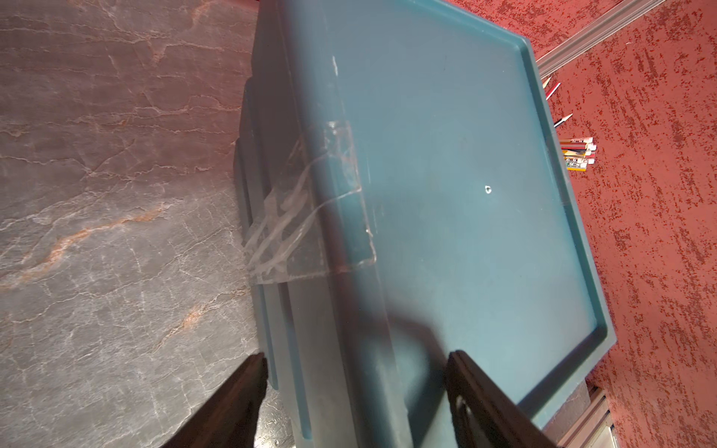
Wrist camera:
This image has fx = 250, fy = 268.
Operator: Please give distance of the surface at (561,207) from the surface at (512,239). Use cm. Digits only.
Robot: 6.9
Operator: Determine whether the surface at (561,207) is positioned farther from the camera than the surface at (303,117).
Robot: Yes.
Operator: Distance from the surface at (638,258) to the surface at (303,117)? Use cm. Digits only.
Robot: 75.6
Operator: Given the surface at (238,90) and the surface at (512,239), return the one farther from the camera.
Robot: surface at (238,90)
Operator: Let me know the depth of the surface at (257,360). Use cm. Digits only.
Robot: 8.9
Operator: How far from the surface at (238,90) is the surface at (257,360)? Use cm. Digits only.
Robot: 30.8
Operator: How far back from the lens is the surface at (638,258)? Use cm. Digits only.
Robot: 52.3
